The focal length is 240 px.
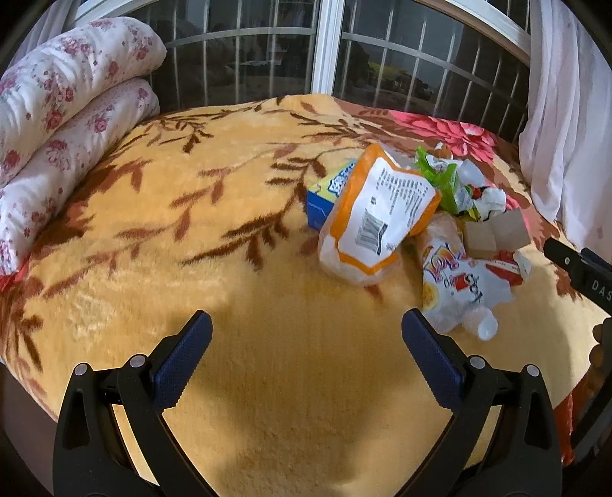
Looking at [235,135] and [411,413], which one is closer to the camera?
[411,413]

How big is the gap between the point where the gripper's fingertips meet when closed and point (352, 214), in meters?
0.076

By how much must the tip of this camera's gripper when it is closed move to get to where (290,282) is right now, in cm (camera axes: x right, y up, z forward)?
(-1.3, 0.9, 4.7)

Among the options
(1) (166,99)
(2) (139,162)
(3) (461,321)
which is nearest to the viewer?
(3) (461,321)

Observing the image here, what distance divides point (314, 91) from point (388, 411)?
0.638m

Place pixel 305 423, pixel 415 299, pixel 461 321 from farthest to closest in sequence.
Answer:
pixel 415 299
pixel 461 321
pixel 305 423

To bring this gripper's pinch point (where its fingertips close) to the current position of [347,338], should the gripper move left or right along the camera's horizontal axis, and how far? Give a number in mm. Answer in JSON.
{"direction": "right", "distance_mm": 27}

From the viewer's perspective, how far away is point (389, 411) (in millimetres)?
108

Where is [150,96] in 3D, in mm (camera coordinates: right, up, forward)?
(-390, 377, 393)

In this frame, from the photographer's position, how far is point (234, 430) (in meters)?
0.096

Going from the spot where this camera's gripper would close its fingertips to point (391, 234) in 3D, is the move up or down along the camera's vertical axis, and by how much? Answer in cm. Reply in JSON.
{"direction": "up", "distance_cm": 4.6}

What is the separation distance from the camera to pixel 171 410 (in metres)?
0.096

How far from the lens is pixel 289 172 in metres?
0.289

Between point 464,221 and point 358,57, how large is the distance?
0.623 metres

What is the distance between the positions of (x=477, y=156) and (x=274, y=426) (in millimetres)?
674

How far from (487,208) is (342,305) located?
0.744 ft

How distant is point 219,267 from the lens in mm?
180

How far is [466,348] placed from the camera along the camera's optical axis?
0.136 m

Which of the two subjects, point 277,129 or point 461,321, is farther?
point 277,129

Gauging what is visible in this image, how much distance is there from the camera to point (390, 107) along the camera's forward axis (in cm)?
63.8

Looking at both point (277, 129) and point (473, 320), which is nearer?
point (473, 320)

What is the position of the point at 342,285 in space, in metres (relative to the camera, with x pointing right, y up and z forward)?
(0.027, -0.029, 0.180)

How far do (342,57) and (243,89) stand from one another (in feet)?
1.058

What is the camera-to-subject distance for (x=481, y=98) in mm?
544

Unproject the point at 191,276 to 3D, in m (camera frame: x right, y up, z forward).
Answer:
(-0.091, -0.022, 0.168)

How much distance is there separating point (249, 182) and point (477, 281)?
25.3 centimetres

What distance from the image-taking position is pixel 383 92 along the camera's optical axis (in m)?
0.602
